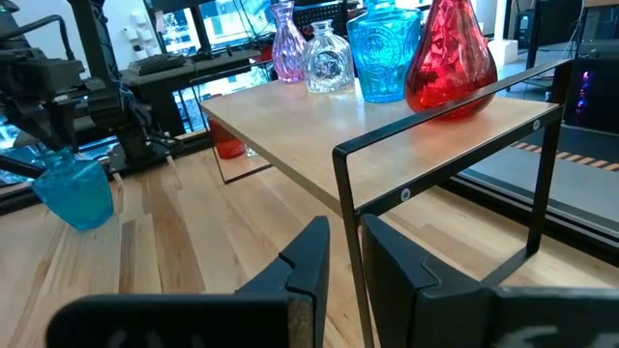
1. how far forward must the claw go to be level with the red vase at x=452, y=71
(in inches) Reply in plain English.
The axial distance from the jaws to the red vase at x=452, y=71 is 5.7 inches.
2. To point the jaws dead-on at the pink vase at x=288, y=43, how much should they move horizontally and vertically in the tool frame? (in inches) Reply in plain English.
The in-plane displacement from the gripper axis to the pink vase at x=288, y=43 amounts to 2.1 inches left and 2.9 inches up.
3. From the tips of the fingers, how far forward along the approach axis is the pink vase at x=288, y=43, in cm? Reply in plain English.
To be level with the pink vase at x=288, y=43, the gripper must still advance 40.9 centimeters.
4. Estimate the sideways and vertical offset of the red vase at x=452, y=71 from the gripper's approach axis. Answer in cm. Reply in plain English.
The in-plane displacement from the gripper axis to the red vase at x=452, y=71 amounts to 8.8 centimeters right and 4.6 centimeters up.
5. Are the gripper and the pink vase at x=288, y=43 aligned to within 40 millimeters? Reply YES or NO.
NO
